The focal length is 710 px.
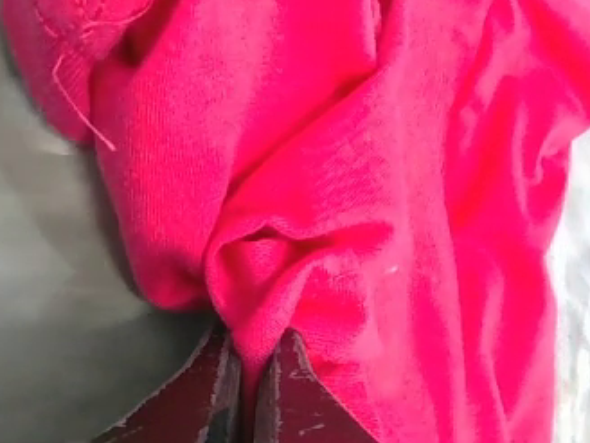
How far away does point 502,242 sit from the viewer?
0.19 meters

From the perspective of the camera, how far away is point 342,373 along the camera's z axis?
139 millimetres

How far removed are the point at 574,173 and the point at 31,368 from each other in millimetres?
270

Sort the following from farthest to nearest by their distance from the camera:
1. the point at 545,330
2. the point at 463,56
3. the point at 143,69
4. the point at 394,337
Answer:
the point at 545,330, the point at 463,56, the point at 394,337, the point at 143,69

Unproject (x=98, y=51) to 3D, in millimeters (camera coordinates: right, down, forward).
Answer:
(-30, -26, 108)

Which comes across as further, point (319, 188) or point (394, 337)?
point (394, 337)

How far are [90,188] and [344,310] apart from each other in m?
0.05

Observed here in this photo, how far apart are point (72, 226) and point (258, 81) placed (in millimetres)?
42

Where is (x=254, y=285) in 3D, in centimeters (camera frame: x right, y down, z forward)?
(-0.7, 1.1, 12.5)

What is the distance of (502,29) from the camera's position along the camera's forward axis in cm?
19.0

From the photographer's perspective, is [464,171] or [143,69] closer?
[143,69]

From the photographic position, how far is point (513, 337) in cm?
20.0

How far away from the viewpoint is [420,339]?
0.536 ft

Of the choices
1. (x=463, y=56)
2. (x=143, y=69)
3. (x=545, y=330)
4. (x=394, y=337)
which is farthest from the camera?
(x=545, y=330)

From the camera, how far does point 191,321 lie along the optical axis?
0.476 ft

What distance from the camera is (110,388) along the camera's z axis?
130mm

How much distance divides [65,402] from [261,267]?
4.2cm

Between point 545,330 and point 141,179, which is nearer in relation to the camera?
point 141,179

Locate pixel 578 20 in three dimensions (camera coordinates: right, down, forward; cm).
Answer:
(7.9, -5.6, 19.9)

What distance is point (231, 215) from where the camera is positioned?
4.93 inches

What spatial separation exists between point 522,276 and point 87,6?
0.466ft

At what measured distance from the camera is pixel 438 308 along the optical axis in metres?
0.17

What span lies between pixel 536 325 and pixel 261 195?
0.364 ft
